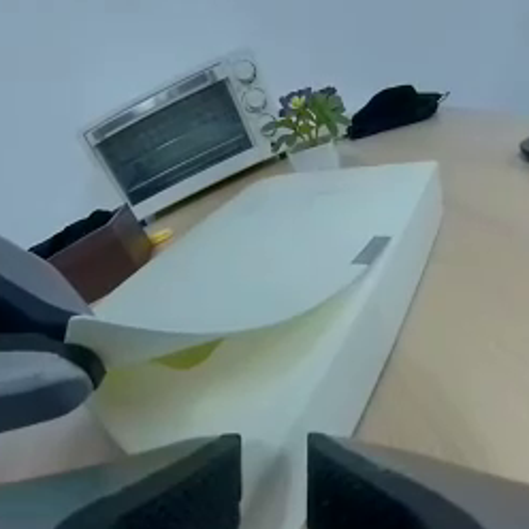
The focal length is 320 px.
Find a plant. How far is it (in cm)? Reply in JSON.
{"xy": [306, 118], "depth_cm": 41.5}
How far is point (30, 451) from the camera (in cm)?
23.7
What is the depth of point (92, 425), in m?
0.237
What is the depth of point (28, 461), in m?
0.228
